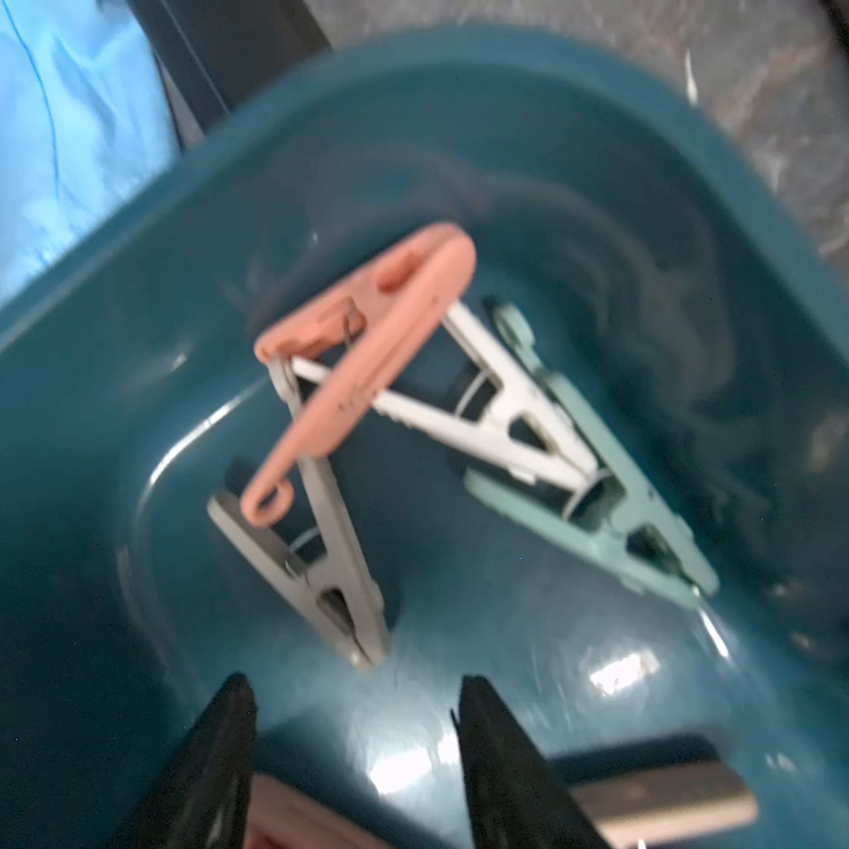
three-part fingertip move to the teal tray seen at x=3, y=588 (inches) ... 3.1 to the left, 0.5 up, 0.6 forward
